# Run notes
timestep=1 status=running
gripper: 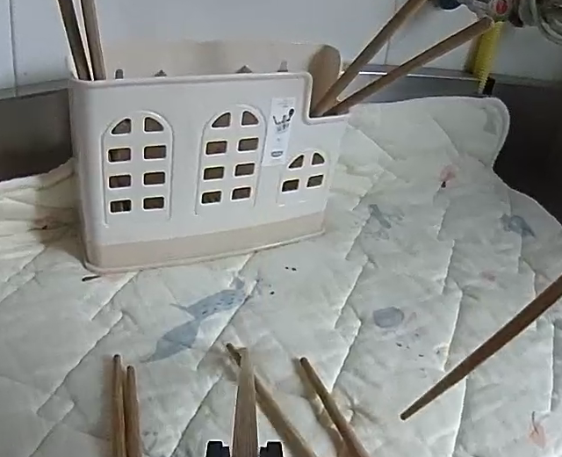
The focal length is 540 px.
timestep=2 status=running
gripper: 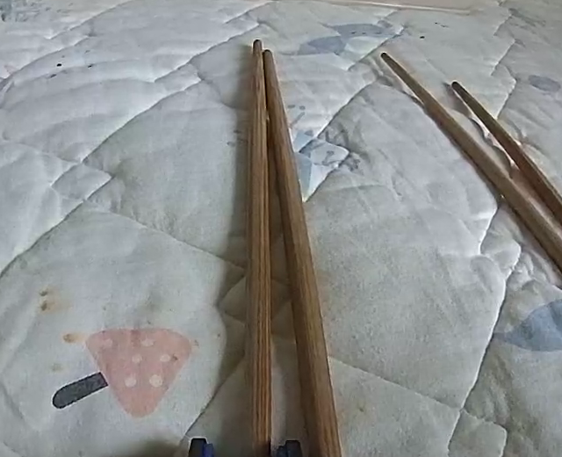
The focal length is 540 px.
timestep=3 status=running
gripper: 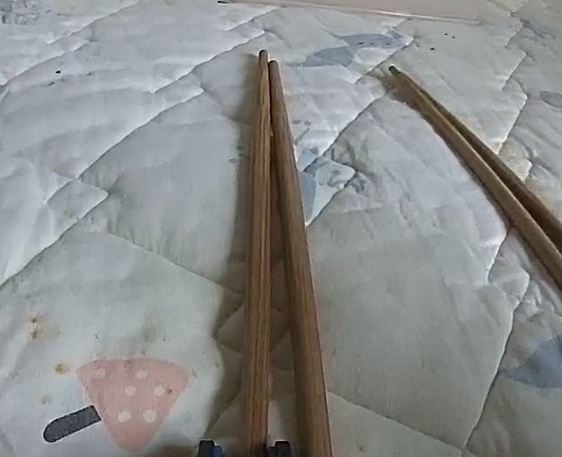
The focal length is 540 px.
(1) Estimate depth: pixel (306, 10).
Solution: 31.5 cm from the camera.
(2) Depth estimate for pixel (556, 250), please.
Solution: 18.8 cm.
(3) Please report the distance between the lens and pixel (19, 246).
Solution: Somewhere near 15.4 cm.
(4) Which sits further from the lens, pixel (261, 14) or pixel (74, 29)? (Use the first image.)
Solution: Pixel (261, 14), I'd say.
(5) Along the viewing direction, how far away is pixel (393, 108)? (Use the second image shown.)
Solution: I'd say 24.2 cm.
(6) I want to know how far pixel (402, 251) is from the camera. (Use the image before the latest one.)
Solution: Maybe 17.6 cm.
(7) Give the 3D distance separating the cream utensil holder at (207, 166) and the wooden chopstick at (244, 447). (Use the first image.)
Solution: Somewhere around 24.9 cm.
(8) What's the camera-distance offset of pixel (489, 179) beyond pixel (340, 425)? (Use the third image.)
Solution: Just about 8.2 cm.
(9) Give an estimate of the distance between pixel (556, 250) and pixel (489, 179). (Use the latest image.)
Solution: ~4.1 cm
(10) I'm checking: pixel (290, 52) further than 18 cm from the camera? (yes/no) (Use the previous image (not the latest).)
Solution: yes
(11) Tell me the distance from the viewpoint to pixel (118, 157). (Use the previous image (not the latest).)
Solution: That's 19.0 cm.
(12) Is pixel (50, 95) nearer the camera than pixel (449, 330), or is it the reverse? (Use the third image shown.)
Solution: Pixel (449, 330) is the nearer one.
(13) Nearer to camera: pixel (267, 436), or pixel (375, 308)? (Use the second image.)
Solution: Looks like pixel (267, 436).
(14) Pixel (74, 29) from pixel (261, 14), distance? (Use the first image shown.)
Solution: 19.7 cm or so.
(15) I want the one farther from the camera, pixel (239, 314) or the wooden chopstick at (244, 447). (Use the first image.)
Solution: Pixel (239, 314) lies farther out.
